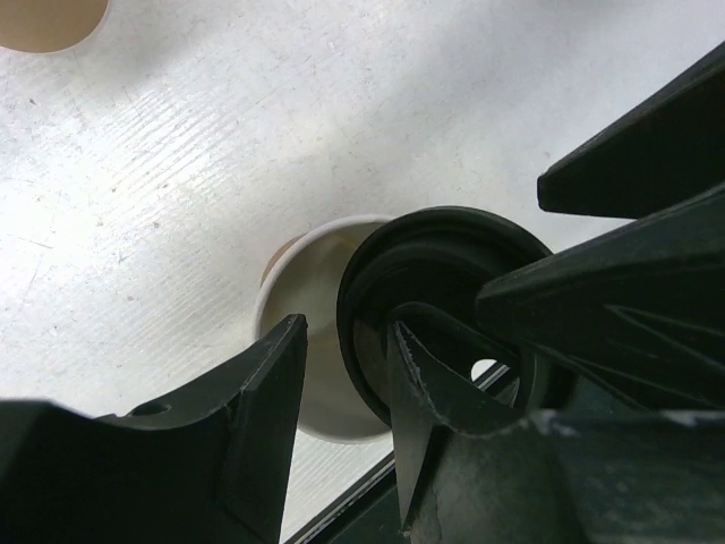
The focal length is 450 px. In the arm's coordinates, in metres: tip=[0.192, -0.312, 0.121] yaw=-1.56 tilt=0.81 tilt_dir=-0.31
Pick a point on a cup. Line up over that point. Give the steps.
Cup: pixel (303, 274)
Where the gripper would land: (341, 324)
Gap right in the picture: about -0.009 m
Gap up in the picture: about 0.015 m
Picture right, in the arm's axes = (cos(yaw), sin(yaw)) = (cos(-1.56), sin(-1.56)) = (0.011, -1.000)
Picture up, in the arm's axes = (-sin(yaw), cos(yaw)) = (1.000, 0.011)
Move = gap right * picture right + gap up * picture up = -0.009 * (0.011, -1.000) + 0.015 * (1.000, 0.011) = (0.015, 0.009) m
Goal = tip + move = (0.192, -0.312) + (0.015, 0.009) = (0.207, -0.303) m
Distance to move = sqrt(0.015^2 + 0.009^2) = 0.017 m
Already lined up (within 0.02 m)? 0.017 < 0.02, so yes
